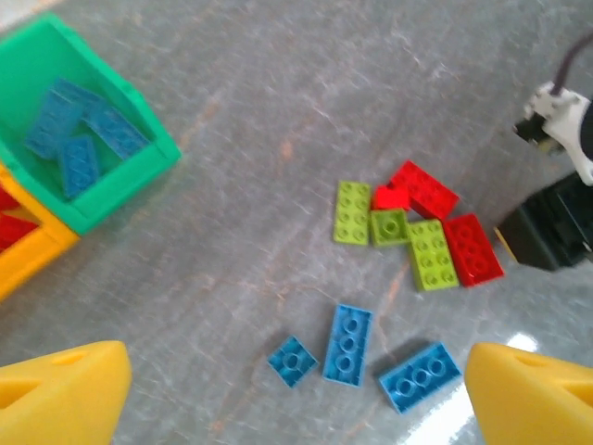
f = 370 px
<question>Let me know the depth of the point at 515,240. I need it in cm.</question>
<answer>31.0 centimetres.</answer>
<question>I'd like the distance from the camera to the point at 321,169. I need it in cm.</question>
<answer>38.5 centimetres.</answer>
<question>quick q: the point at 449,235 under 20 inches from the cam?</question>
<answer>Yep.</answer>
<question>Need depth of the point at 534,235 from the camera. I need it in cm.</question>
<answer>28.9 centimetres.</answer>
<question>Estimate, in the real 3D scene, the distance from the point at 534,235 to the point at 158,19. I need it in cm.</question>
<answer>47.1 centimetres.</answer>
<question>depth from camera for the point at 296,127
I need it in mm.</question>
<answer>401 millimetres.</answer>
